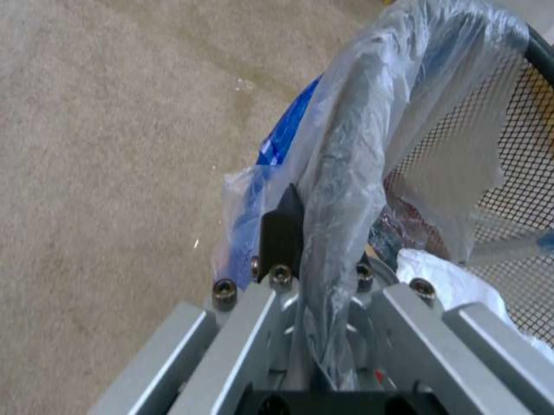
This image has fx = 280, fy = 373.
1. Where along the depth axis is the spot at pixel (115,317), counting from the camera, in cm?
around 41.8 centimetres
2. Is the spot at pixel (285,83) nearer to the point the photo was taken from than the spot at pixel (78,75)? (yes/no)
no
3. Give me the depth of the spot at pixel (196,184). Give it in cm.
around 52.6 centimetres
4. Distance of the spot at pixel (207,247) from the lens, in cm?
around 49.3 centimetres
